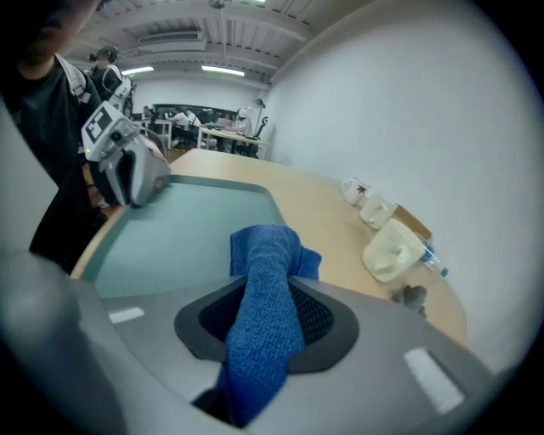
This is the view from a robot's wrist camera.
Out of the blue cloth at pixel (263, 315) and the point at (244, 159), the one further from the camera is the point at (244, 159).
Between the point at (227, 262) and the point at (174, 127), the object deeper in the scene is the point at (174, 127).
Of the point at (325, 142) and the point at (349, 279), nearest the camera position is the point at (349, 279).
